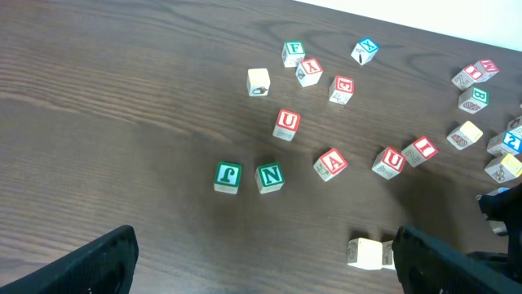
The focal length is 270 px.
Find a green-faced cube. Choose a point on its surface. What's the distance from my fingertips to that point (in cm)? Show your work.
Where the fingertips would meet: at (260, 241), depth ≈ 9.5 cm
Green-faced cube: at (227, 179), depth ≈ 32.6 cm
Forward = object depth - fingertip depth = 32.6 - 9.5 = 23.1 cm
Right of the fingertips ≈ -4.3 cm
Down from the fingertips ≈ 0.5 cm
Total distance = sqrt(forward^2 + right^2 + down^2) = sqrt(23.1^2 + (-4.3)^2 + 0.5^2) = 23.5 cm
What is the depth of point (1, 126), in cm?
34.7
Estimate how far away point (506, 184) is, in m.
0.414
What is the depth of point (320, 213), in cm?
35.4
